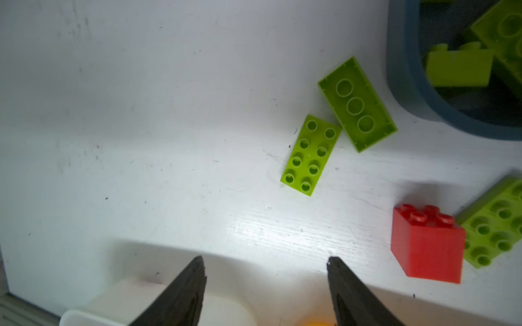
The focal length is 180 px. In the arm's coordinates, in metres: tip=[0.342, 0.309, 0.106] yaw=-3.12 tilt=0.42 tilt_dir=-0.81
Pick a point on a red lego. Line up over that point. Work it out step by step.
Red lego: pixel (428, 239)
Where the gripper would land: (289, 200)
Error right in the image ≈ 0.102 m
Error up in the image ≈ -0.006 m
Image right, in the arm's axes = (cos(yaw), sin(yaw)) = (cos(-3.12), sin(-3.12)) = (-1.000, -0.022)
Image up, in the arm's axes = (-sin(yaw), cos(yaw)) = (0.022, -1.000)
Move = error right × image right + error up × image up = 0.102 × (-1.000, -0.022) + (-0.006) × (0.022, -1.000) = (-0.102, 0.004) m
Target = tip + move = (0.342, 0.309) + (-0.102, 0.004) = (0.240, 0.313) m
Distance to move = √((-0.102)² + 0.004²) = 0.102 m
Lined up already (within 0.02 m)? 0.102 ≥ 0.02, so no
